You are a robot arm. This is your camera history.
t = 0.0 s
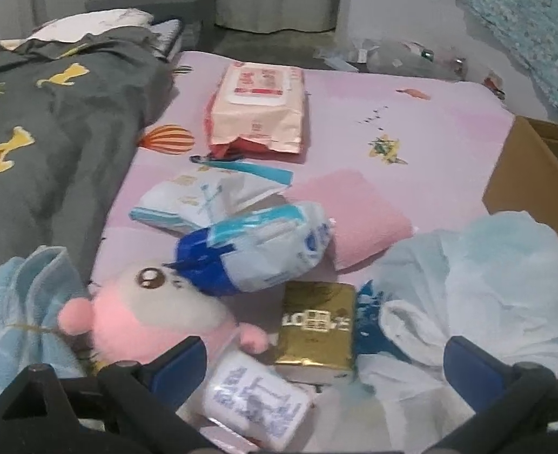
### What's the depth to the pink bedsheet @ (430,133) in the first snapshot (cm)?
52.8 centimetres

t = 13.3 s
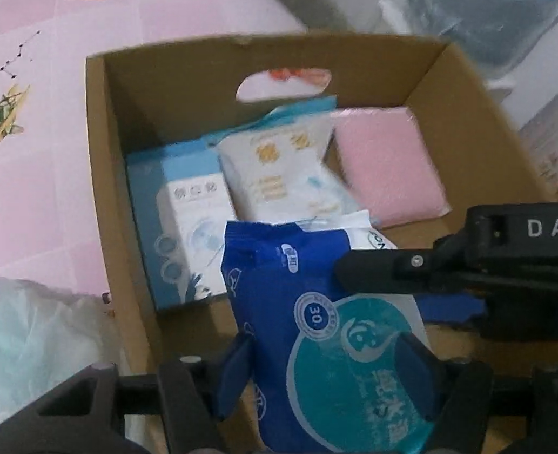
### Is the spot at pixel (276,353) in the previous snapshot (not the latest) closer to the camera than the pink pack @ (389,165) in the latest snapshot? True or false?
true

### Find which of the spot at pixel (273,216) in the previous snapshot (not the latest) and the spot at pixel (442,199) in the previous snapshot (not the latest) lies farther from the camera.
the spot at pixel (442,199) in the previous snapshot (not the latest)

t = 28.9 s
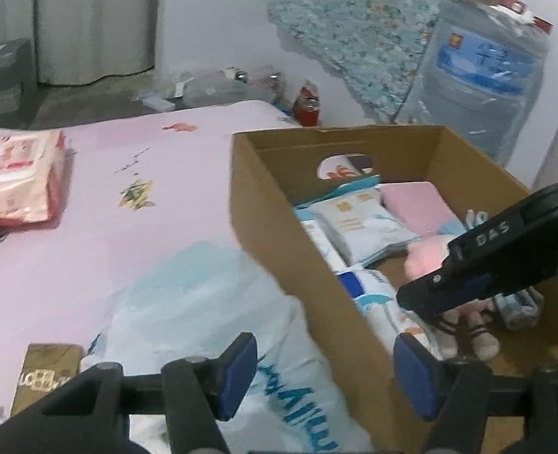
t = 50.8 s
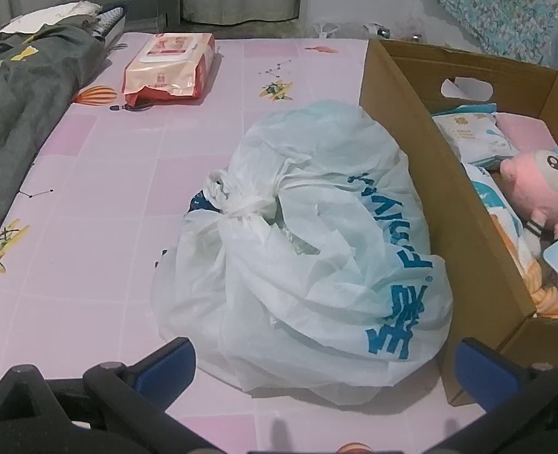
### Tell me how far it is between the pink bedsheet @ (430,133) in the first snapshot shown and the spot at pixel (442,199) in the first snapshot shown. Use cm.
15.0 centimetres

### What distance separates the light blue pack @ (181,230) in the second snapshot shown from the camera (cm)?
27.5 centimetres

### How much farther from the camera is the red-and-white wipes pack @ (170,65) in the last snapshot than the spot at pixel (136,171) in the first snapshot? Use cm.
9.7 centimetres

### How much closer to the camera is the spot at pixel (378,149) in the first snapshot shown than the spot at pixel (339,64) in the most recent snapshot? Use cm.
15.6 centimetres

